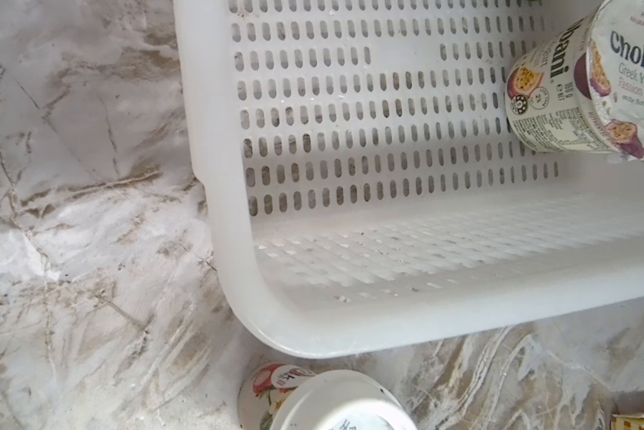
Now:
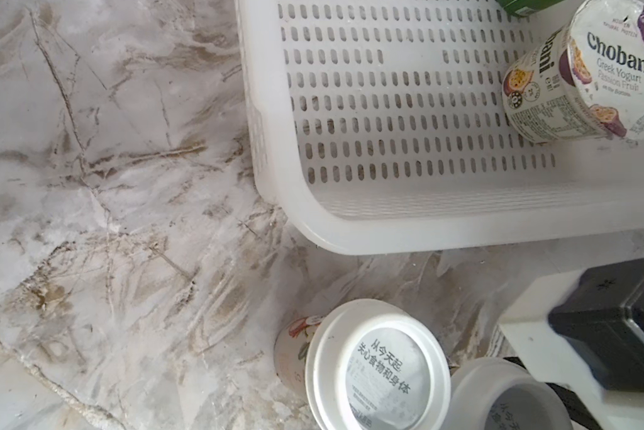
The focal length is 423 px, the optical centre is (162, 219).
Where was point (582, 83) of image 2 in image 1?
[600, 95]
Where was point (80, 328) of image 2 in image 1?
[16, 392]
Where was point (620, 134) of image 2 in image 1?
[637, 155]
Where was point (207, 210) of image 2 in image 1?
[162, 248]
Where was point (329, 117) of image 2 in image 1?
[305, 132]
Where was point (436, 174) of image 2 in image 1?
[425, 192]
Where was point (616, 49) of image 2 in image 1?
[642, 50]
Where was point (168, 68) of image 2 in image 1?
[114, 79]
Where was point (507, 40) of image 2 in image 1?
[515, 29]
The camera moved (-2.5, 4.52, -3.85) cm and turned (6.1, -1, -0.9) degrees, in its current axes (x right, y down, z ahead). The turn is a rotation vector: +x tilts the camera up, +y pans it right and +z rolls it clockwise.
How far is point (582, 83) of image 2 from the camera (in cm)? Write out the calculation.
In image 1: (600, 95)
Lens distortion: small, but non-square pixels can throw off triangulation
Depth ≈ 26.2 cm
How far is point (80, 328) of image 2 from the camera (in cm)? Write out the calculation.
In image 1: (16, 392)
Lens distortion: small, but non-square pixels can throw off triangulation
Depth ≈ 24.9 cm
